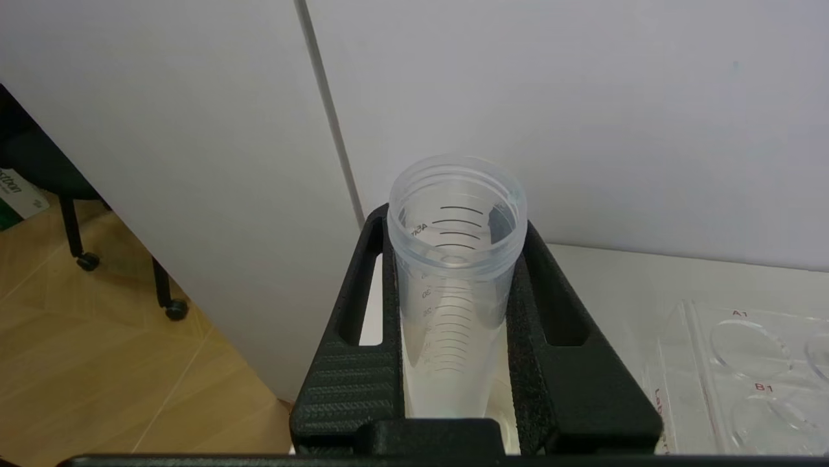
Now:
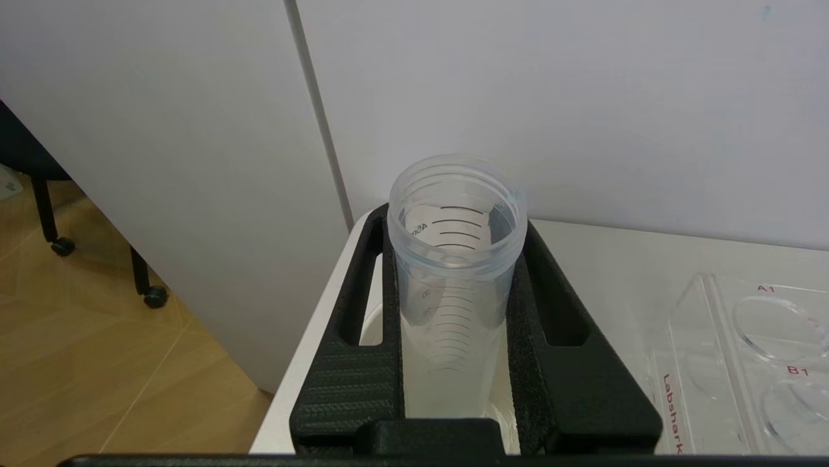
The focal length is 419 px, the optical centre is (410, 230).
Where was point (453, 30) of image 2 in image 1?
[459, 82]
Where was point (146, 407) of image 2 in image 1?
[170, 416]
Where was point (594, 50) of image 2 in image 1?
[586, 97]
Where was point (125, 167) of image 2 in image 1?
[158, 193]
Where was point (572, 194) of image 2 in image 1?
[573, 220]
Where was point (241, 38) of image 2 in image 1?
[270, 87]
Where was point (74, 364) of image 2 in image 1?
[101, 375]
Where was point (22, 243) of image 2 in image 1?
[50, 258]
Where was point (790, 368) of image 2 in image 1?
[757, 385]
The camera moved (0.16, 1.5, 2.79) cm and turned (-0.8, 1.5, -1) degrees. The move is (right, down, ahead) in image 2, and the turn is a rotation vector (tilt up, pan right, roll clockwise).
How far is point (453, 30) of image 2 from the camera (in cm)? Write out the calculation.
In image 1: (459, 82)
Lens distortion: small
Without the rotation = (459, 82) rotated by (0.8, -1.5, 1) degrees = (451, 77)
Disparity in y = 77 − 30 = 47 px
Pixels from centre = 77 − 230 = -153 px
Depth = (focal length × move down − pixels from centre × move ahead) ÷ disparity = (419 × 1.5 − (-153) × 2.79) ÷ 47 = (628.5 − (-426.87)) ÷ 47 = 1055.37 ÷ 47 = 22.5 cm
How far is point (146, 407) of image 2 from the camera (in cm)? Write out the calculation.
In image 1: (170, 416)
Lens distortion: small
Without the rotation = (170, 416) rotated by (0.8, -1.5, 1) degrees = (154, 408)
Disparity in x = 154 − 146 = 8 px, too small to triangulate
Estimated depth ≈ 103.8 cm
